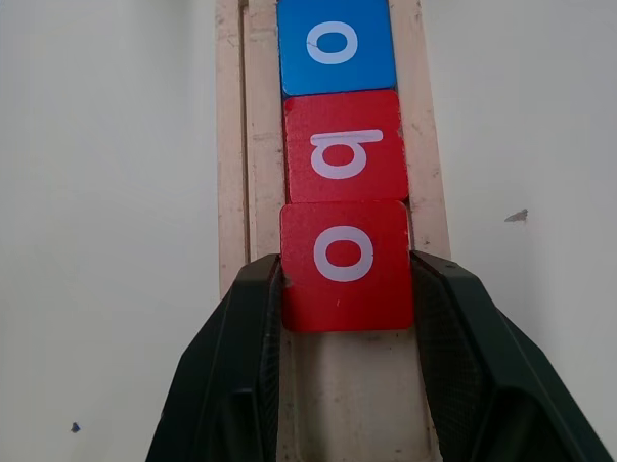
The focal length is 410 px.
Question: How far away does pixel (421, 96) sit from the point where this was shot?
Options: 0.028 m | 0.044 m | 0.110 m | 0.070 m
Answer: 0.110 m

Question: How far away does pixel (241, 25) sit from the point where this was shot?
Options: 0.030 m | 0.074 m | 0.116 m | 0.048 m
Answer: 0.116 m

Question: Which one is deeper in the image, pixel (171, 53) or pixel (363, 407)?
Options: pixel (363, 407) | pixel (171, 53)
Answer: pixel (171, 53)

